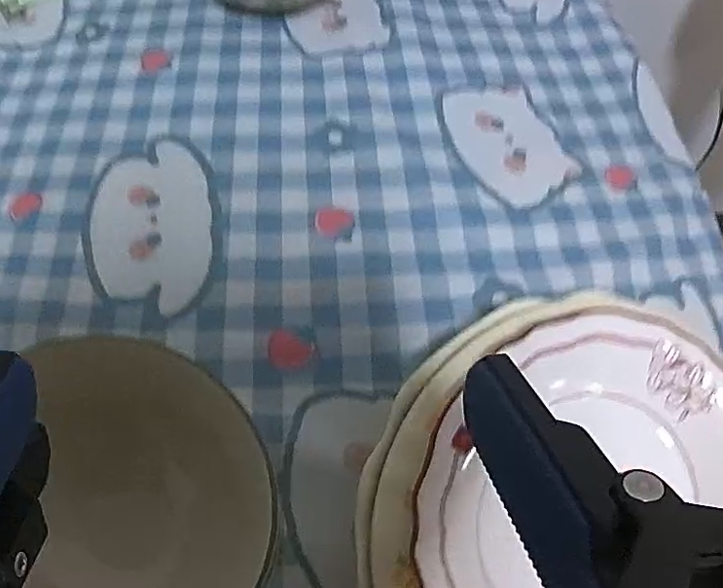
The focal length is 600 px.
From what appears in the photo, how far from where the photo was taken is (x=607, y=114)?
0.393 metres

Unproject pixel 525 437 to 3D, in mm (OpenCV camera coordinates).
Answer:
(29, 25, 100)

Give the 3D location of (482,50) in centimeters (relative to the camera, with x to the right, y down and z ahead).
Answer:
(9.5, -17.5, 41.3)

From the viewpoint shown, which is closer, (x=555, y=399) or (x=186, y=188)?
(x=555, y=399)

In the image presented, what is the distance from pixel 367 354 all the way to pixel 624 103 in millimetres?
271

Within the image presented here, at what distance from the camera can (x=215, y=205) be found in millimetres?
332

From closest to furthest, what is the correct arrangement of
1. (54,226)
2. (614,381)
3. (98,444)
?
1. (98,444)
2. (614,381)
3. (54,226)

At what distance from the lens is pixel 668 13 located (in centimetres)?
68.5

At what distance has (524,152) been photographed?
37.0cm

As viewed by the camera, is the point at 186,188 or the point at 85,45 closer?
the point at 186,188

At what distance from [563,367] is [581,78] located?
25.5cm

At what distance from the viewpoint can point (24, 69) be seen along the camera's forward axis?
0.372 meters

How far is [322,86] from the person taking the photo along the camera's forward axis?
38.2 centimetres

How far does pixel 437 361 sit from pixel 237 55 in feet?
0.859

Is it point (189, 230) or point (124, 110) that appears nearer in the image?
point (189, 230)

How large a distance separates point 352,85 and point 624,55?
0.731 ft

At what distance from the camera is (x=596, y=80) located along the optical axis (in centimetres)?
40.9

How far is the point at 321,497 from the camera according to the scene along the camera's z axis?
0.871ft

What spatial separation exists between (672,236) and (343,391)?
230mm

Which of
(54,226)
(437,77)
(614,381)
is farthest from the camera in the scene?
(437,77)

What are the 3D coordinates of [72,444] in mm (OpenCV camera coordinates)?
(-102, 58, 196)

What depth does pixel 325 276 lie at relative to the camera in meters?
0.317

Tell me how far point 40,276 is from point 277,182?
5.84 inches
